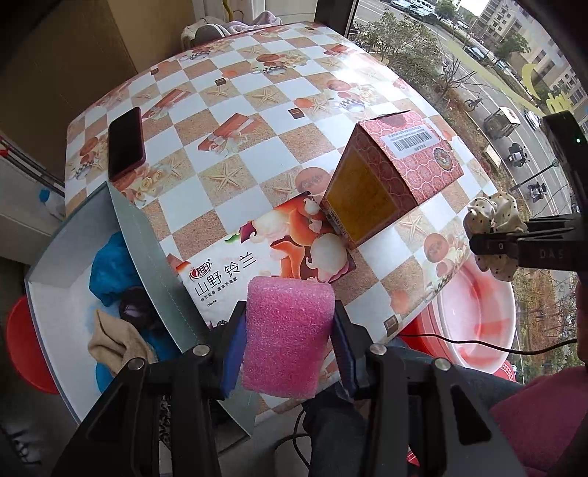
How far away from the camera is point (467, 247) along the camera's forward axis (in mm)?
286

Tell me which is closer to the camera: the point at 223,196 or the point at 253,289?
the point at 253,289

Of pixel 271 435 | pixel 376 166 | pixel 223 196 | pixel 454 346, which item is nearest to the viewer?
pixel 376 166

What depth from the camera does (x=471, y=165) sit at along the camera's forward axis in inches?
13.14

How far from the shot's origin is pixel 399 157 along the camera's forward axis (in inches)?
5.44

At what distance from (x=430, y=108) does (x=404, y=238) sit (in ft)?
1.163

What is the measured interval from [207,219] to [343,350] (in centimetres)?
24.0

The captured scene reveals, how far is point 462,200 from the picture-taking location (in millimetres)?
310

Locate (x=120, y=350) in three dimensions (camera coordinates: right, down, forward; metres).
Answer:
(-0.144, 0.086, 0.140)

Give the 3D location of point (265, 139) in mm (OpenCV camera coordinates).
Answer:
(-34, -164, 306)

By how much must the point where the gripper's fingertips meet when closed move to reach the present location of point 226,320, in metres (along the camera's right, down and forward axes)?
(-0.055, 0.028, 0.058)

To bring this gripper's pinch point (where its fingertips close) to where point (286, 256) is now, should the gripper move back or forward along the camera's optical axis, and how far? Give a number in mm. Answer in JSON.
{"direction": "forward", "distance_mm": 72}

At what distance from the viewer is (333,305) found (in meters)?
0.105

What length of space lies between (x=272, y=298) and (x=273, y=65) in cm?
48.1

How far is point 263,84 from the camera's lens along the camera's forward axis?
336 mm

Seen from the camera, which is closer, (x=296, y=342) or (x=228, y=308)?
(x=296, y=342)

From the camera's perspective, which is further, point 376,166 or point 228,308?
point 228,308

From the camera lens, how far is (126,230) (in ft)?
0.569

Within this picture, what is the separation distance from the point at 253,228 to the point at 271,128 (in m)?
0.197

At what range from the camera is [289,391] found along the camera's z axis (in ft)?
0.357

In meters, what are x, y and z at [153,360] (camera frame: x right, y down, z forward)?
(-0.124, 0.101, 0.162)

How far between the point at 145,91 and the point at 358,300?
56.4 centimetres

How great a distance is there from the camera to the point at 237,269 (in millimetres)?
197

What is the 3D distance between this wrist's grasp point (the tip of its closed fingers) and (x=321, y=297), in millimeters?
33

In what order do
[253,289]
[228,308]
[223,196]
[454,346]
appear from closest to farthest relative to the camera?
[253,289] → [228,308] → [223,196] → [454,346]

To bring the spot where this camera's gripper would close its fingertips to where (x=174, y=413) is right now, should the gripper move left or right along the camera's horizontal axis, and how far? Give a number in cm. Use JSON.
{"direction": "left", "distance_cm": 3.2}

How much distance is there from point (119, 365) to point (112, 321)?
1.53 inches
